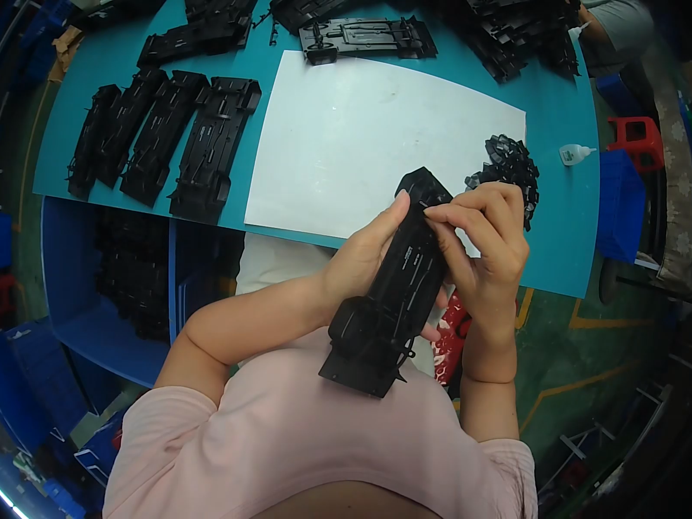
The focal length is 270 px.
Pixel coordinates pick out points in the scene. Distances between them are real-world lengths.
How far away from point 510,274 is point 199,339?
0.979 feet

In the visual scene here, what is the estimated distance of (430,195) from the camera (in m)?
0.216

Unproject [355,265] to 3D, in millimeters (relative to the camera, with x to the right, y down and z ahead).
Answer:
(7, 5, 187)

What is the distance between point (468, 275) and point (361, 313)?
88 millimetres

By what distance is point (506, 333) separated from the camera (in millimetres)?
217

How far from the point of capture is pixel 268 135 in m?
0.296

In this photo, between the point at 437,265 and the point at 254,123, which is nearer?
the point at 437,265

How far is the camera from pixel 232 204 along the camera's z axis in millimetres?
301

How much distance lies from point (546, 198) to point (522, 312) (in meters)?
1.163

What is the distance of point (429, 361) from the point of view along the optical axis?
17.69 inches

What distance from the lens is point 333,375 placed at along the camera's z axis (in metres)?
0.180

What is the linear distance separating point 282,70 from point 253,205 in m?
0.192

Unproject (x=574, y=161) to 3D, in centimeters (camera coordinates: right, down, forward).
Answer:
(39.1, -16.2, 30.6)

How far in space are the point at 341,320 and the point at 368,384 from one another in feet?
0.193

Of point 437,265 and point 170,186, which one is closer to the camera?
point 437,265

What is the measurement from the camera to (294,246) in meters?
0.393

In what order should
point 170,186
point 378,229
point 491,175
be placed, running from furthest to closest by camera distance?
point 491,175 → point 170,186 → point 378,229

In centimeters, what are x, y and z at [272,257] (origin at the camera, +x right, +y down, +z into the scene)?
(-11.3, -0.3, 40.3)

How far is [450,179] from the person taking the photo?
0.323 metres

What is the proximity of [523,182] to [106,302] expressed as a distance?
130.9 cm

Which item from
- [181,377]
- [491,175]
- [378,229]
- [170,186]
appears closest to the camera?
[378,229]

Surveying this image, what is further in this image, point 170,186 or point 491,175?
point 491,175

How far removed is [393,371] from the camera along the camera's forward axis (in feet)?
0.682
